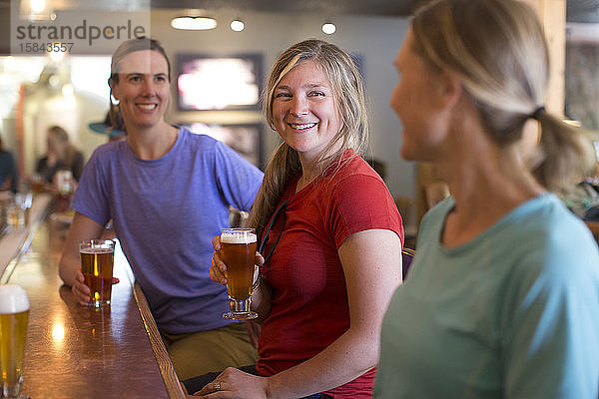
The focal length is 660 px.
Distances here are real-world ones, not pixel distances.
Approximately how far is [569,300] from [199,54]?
7.40m

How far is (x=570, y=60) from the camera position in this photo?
31.8 feet

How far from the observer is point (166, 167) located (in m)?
2.20

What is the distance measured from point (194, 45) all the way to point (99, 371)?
6917mm

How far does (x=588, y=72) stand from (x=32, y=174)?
314 inches

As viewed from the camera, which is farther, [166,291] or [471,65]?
[166,291]

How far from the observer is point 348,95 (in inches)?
66.2

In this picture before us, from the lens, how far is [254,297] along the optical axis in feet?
5.57

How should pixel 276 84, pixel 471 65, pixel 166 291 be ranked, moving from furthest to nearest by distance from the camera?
pixel 166 291 → pixel 276 84 → pixel 471 65

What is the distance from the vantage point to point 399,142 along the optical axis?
8.35 m

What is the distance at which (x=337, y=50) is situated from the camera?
1.72 m

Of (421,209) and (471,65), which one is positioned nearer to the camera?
(471,65)

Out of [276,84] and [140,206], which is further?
[140,206]

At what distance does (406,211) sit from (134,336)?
5.99 metres

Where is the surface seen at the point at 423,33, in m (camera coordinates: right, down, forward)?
(0.18, -0.24, 0.95)

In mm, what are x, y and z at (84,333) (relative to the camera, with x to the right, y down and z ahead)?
(-498, 311, 1537)

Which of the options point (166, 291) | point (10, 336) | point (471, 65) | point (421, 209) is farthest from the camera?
point (421, 209)

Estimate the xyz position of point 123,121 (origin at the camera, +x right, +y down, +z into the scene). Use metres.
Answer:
(-0.65, -0.29, 2.46)

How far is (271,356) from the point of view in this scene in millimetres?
1628

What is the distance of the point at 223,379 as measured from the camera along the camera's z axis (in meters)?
1.51

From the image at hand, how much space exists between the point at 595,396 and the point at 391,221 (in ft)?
2.24

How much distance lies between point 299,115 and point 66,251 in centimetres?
97

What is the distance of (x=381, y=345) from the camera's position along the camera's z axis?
1.07m
